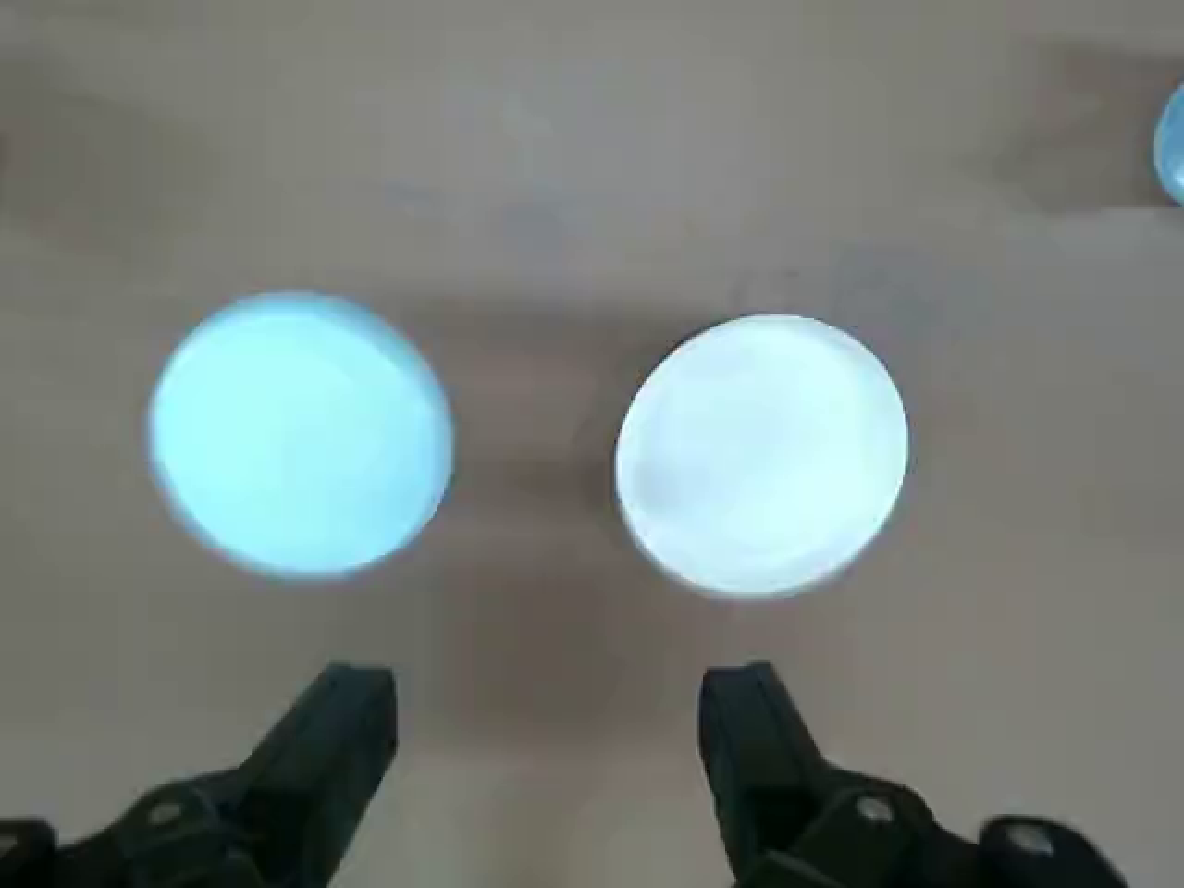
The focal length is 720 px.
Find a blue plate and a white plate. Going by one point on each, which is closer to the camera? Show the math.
Blue plate: pixel (302, 431), depth ≈ 41.4 cm
White plate: pixel (759, 456), depth ≈ 46.2 cm
Depths: 41.4 < 46.2
Closer: blue plate
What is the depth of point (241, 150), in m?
0.395
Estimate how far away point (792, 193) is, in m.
0.416
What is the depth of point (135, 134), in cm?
39.0
